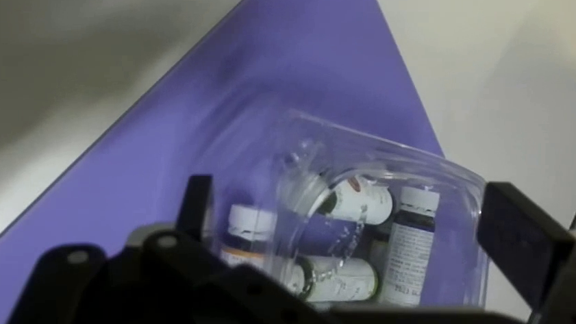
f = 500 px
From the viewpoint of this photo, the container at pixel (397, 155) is 34.8 centimeters away.
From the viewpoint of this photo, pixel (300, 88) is 27.8 centimeters away.
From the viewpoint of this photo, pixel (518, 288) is 14.5 centimeters away.
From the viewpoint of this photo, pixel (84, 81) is 19.6 centimeters away.
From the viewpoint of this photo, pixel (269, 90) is 26.3 centimeters away.
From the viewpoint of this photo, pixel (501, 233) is 15.4 centimeters away.
